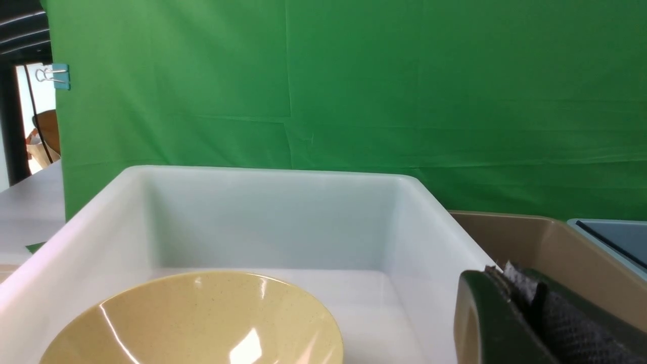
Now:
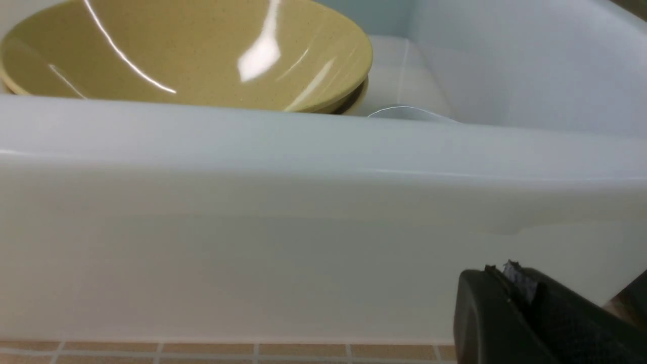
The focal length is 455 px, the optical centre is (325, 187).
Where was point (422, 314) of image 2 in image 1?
out of view
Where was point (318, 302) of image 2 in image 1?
out of view
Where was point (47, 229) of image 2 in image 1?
out of view
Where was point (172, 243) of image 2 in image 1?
out of view
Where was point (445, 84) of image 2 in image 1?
[417, 326]
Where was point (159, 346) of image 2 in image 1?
out of view
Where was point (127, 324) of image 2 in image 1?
out of view
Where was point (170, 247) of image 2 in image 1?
out of view
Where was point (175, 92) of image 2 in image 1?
out of view
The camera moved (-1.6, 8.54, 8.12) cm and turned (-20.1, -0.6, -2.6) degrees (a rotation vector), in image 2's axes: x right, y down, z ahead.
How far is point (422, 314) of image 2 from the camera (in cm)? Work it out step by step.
Match in image 1: out of view, so can't triangulate
Estimated depth ≈ 22.6 cm
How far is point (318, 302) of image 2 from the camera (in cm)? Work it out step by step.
Match in image 1: out of view, so can't triangulate
Estimated depth ≈ 21.0 cm
